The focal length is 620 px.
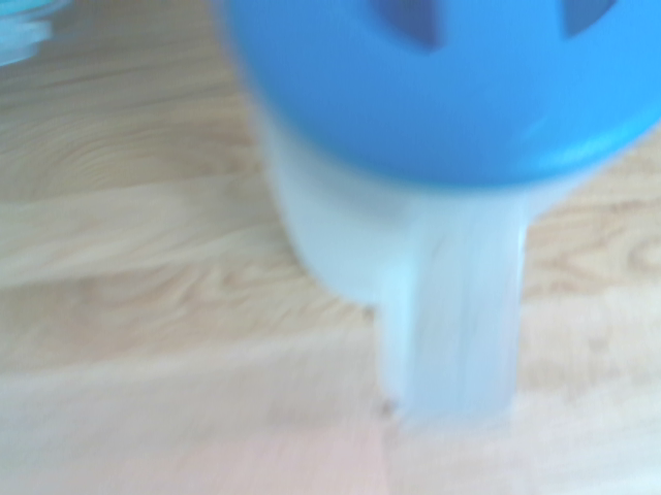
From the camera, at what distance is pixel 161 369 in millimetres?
374

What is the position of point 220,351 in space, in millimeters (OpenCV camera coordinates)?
(-67, 66, 377)

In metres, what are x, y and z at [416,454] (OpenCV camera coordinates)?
(0.050, 0.125, 0.369)

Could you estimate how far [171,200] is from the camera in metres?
0.396

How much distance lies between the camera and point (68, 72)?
41.1 centimetres

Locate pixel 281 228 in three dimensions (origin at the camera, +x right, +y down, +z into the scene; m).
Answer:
(-0.032, -0.008, 0.394)

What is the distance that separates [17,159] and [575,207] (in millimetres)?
354

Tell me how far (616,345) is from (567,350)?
1.17 inches

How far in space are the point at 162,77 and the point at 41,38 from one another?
75 mm

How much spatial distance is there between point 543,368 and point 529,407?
2.5cm

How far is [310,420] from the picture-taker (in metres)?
0.371

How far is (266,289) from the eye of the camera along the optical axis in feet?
1.267

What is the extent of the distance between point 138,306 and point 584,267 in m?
0.275

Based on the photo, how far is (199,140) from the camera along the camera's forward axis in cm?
40.4

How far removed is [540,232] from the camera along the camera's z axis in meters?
0.396

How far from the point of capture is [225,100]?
40.9 centimetres

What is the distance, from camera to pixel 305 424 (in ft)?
1.217

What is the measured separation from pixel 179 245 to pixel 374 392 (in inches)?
5.89
